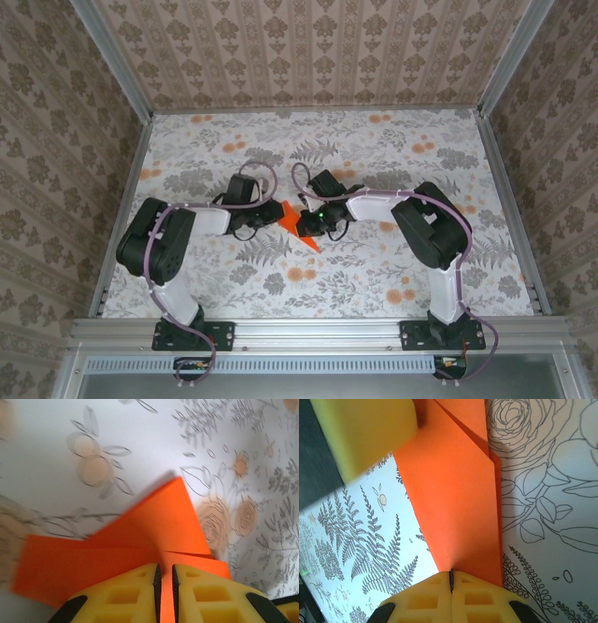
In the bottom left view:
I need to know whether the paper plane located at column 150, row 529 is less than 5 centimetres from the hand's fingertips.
Yes.
